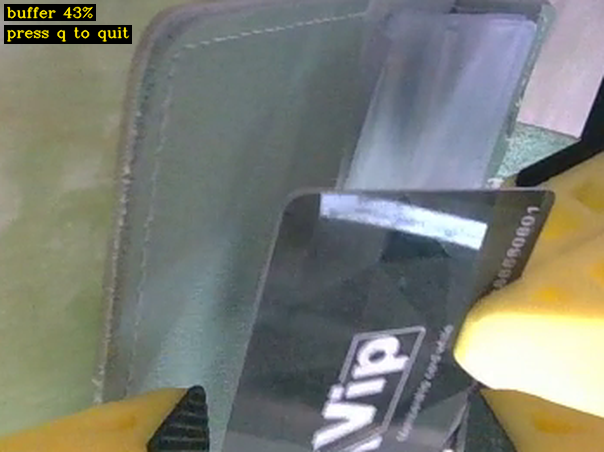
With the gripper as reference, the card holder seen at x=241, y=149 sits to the left.
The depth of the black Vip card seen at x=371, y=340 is 4.6 inches.
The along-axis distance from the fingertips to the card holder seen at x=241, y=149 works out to 1.4 inches.
